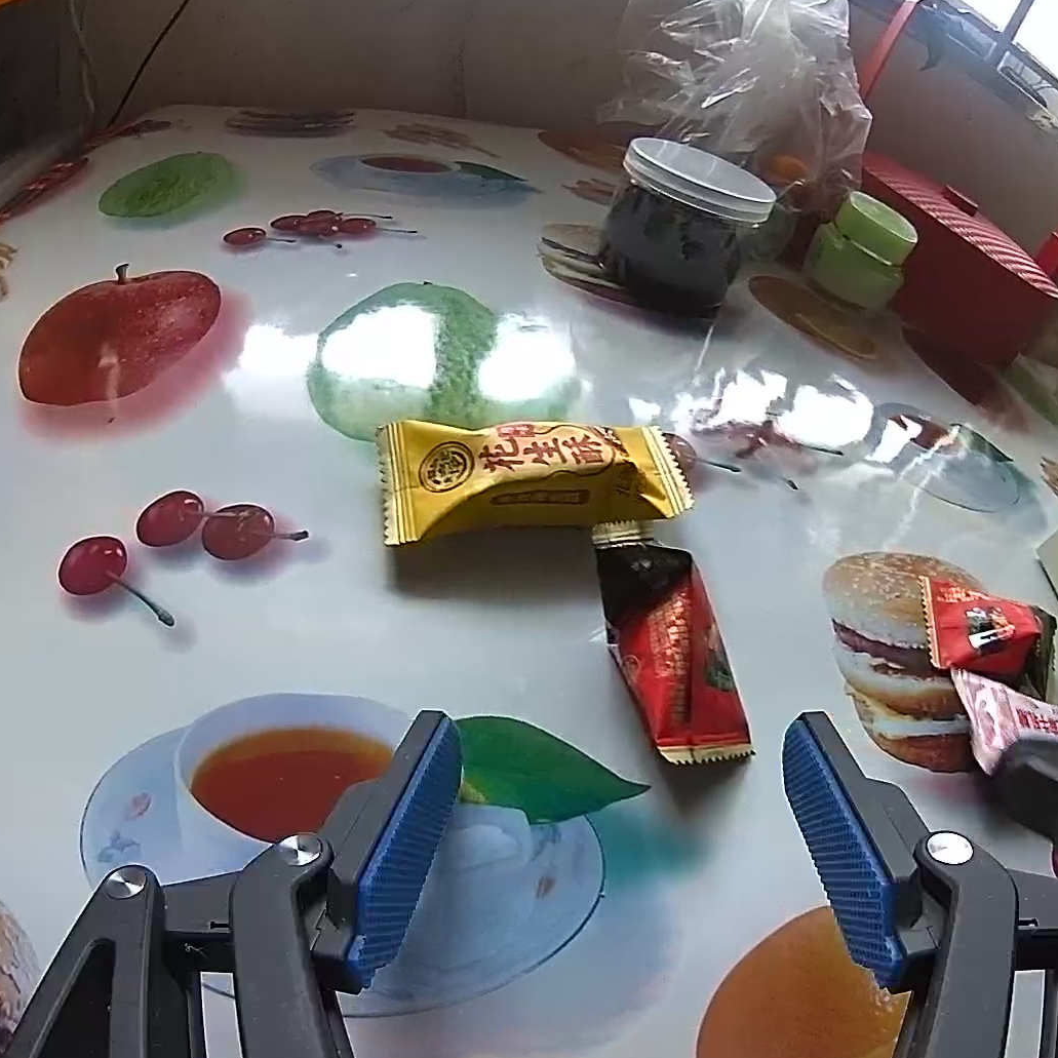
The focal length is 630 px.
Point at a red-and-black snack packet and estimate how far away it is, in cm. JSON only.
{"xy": [658, 609], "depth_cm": 14.1}
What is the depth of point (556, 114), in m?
0.402
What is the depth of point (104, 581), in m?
0.117
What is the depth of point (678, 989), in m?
0.108
